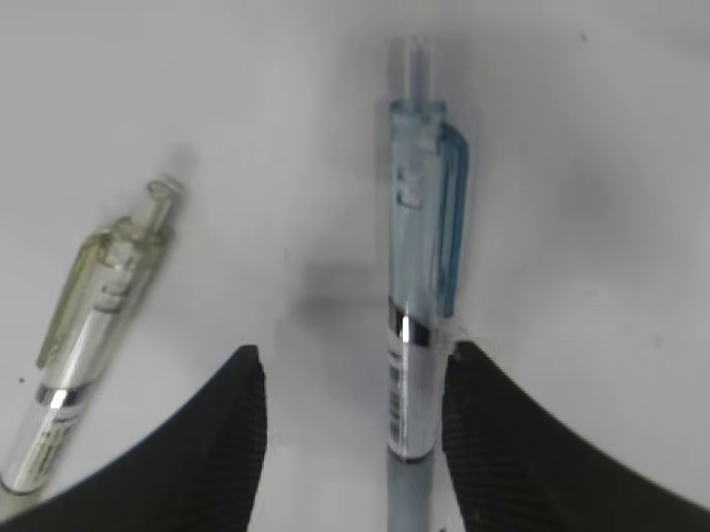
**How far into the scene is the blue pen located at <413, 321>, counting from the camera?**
~12.0 cm.

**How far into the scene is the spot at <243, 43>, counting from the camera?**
~10.7 cm.

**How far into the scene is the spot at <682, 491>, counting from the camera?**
~14.9 cm.

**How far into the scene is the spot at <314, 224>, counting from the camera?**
~12.1 cm.

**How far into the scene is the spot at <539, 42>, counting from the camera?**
~10.4 cm.

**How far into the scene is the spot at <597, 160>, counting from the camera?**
~11.3 cm.

